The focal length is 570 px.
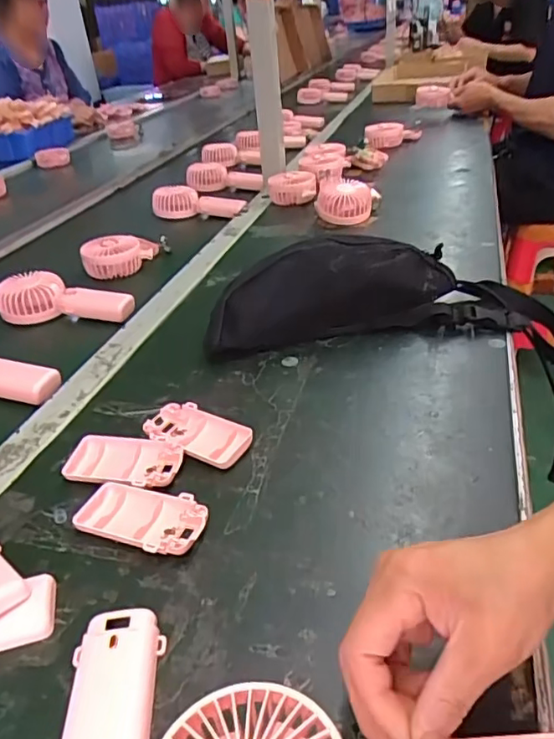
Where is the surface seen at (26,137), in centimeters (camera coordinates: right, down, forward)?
(-61.6, -56.9, 139.8)

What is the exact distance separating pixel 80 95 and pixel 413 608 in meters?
2.06

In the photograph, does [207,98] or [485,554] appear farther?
[207,98]

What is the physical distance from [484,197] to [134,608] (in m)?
0.86

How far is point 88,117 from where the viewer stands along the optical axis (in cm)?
169.7

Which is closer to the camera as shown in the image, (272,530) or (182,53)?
(272,530)

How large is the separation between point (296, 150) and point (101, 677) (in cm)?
126.7

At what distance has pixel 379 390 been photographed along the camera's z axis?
53.0cm

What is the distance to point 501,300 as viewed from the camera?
24.61 inches

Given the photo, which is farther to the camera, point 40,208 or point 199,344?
point 40,208

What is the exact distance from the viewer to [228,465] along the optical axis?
0.45 meters

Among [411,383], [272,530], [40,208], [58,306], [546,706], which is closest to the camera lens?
[546,706]

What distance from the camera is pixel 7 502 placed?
17.64 inches

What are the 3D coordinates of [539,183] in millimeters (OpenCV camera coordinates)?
(633, -447, 1373)

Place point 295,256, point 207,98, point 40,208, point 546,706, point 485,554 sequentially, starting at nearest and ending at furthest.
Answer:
point 485,554 → point 546,706 → point 295,256 → point 40,208 → point 207,98

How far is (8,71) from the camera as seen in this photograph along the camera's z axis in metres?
1.71

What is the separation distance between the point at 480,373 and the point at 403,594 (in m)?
0.33

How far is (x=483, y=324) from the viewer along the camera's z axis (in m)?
0.59

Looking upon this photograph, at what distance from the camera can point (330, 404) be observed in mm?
519

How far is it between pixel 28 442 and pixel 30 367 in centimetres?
12.7

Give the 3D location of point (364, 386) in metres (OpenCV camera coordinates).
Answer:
(0.082, 0.016, 0.537)

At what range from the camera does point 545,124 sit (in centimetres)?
130.3

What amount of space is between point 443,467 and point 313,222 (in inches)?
22.79
